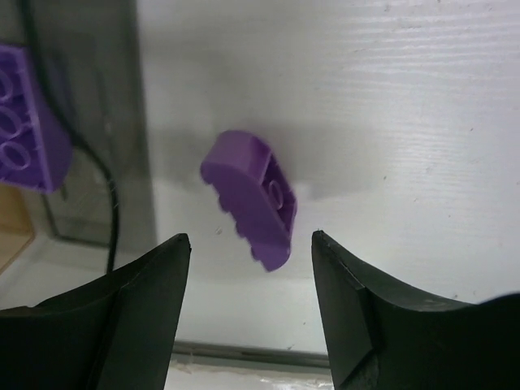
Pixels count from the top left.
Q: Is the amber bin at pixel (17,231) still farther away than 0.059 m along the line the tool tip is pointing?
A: No.
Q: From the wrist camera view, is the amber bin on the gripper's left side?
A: Yes.
